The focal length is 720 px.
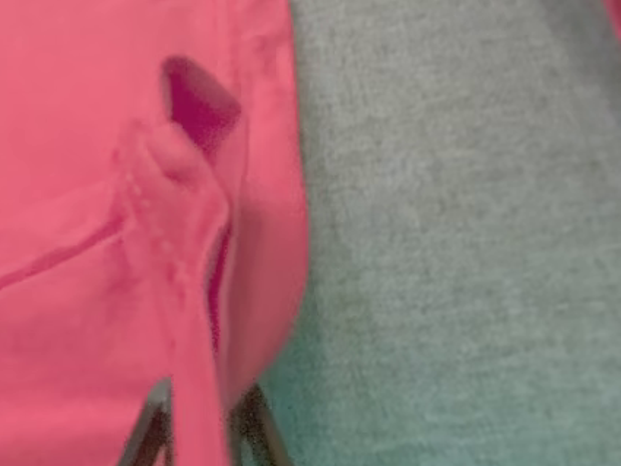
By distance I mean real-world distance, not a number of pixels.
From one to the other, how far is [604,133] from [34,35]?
0.130 meters

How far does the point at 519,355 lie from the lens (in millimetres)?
126

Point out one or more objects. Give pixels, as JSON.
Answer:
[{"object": "red hem", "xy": [195, 237]}]

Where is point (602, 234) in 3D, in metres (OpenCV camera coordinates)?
(0.052, 0.001, 0.140)

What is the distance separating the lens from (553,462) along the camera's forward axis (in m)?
0.115

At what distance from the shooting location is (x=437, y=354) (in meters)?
0.127

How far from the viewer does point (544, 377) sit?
4.87 inches

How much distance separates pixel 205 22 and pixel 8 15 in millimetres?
56

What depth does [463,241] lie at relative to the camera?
0.459 feet

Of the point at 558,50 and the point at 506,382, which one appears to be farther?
the point at 558,50

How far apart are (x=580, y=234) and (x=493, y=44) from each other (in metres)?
0.052

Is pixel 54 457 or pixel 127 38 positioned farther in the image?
pixel 127 38

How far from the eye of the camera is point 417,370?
0.125 m

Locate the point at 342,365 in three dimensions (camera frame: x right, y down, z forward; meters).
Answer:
(0.006, 0.023, 0.126)

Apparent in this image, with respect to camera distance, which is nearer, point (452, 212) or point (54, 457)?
point (54, 457)

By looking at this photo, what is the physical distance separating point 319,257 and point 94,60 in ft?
0.246

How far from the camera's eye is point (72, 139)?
0.505 feet

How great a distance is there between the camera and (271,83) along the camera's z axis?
15.7cm
